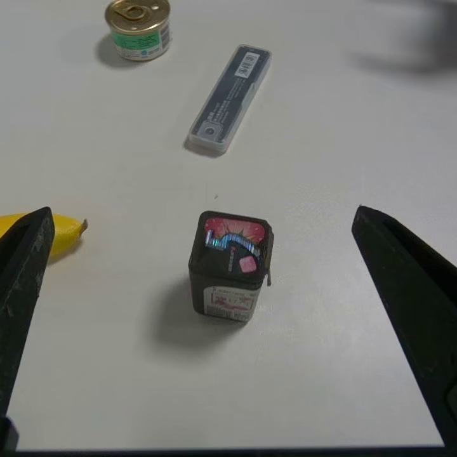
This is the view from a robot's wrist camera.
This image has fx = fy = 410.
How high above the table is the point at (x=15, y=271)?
205 mm.
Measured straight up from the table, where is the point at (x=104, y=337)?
0 mm.
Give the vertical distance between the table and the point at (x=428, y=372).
188 mm.
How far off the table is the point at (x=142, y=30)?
36 mm.
